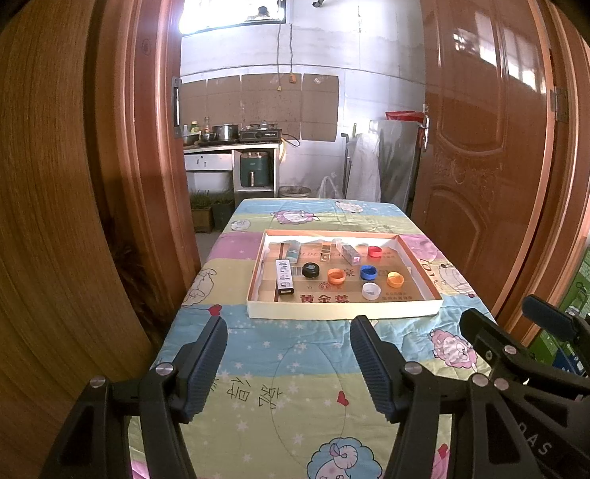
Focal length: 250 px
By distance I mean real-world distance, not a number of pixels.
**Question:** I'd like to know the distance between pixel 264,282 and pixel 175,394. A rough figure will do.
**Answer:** 35 cm

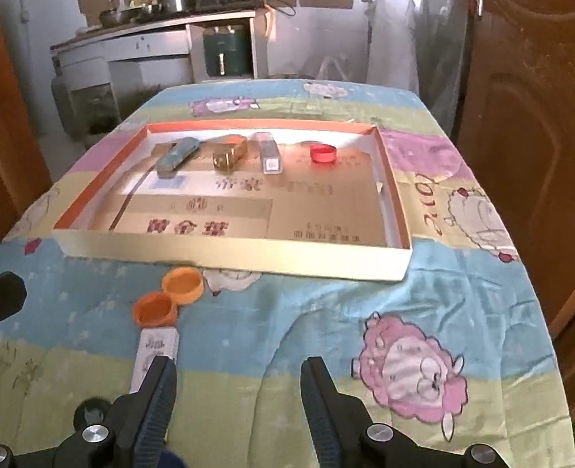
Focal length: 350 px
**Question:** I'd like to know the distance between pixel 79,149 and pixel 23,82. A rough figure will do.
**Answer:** 101 cm

